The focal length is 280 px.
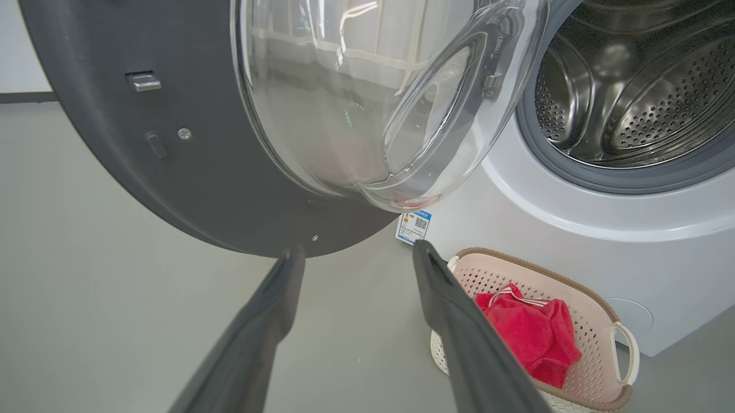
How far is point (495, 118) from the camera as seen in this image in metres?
0.30

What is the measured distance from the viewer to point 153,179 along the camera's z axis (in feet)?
0.49

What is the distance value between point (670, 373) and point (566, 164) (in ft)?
1.49

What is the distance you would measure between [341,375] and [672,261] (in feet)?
1.76

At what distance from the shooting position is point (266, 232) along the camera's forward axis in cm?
23.1

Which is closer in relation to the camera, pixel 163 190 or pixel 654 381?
pixel 163 190

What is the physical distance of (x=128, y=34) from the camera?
0.384ft

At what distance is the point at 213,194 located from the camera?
0.592 feet

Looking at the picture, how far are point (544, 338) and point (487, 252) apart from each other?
0.17 meters

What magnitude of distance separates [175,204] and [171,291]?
477 millimetres

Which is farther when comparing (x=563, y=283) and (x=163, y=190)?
(x=563, y=283)

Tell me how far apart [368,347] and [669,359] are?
577mm

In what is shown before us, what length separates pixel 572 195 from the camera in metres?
0.45

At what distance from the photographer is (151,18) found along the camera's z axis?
120mm

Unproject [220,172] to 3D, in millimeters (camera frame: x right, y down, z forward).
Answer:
(-93, -16, 176)

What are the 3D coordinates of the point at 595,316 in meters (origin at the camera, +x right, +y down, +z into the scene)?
(0.380, 0.196, 0.450)

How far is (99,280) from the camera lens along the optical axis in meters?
0.52

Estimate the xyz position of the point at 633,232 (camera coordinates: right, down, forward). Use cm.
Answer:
(41.4, 5.2, 42.0)

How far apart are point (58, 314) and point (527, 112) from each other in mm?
858

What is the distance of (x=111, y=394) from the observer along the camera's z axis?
38.4 cm

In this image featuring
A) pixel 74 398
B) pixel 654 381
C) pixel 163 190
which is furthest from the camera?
pixel 654 381

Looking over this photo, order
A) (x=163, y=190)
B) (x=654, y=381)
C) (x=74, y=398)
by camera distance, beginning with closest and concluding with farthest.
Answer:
(x=163, y=190)
(x=74, y=398)
(x=654, y=381)

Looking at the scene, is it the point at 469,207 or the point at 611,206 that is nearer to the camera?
the point at 611,206
